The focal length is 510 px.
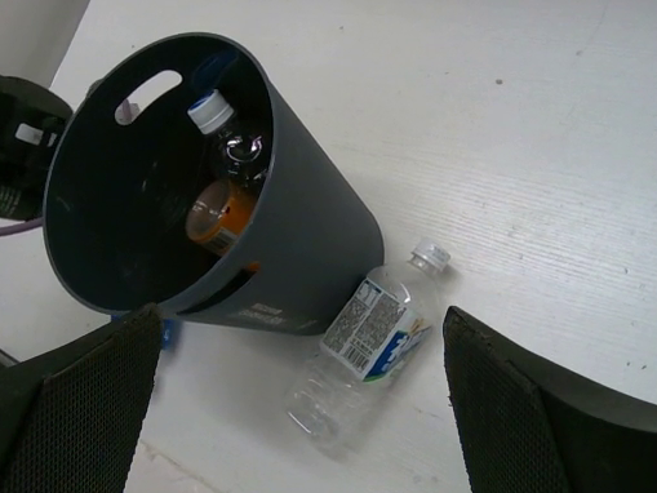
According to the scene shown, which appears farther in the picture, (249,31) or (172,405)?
(249,31)

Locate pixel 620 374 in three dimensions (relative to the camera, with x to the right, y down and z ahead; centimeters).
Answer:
(23.0, 10.1, 39.5)

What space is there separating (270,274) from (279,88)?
366mm

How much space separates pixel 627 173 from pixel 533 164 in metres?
0.077

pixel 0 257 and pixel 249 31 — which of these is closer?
pixel 249 31

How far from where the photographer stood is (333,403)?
431mm

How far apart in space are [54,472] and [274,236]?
218 mm

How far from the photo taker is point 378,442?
0.456 m

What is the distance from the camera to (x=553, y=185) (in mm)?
457

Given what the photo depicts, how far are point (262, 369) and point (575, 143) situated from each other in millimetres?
372

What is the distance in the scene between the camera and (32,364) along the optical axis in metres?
0.096

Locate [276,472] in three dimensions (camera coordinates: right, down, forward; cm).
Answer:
(-5.1, 22.2, 48.8)

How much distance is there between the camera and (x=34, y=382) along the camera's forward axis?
0.283 feet

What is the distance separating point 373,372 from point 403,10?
406mm

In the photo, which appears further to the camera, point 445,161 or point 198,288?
point 445,161

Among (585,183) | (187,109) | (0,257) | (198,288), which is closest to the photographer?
(198,288)

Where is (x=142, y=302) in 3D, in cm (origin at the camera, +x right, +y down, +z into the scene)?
(-14.1, 4.2, 37.9)

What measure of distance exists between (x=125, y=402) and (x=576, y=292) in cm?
39.8

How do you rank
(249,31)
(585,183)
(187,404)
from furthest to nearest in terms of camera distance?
(249,31), (187,404), (585,183)

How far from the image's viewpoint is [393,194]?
0.520m

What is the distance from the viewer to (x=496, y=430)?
4.03 inches

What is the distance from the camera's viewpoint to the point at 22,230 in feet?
1.523

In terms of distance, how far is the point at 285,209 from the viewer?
0.300 metres
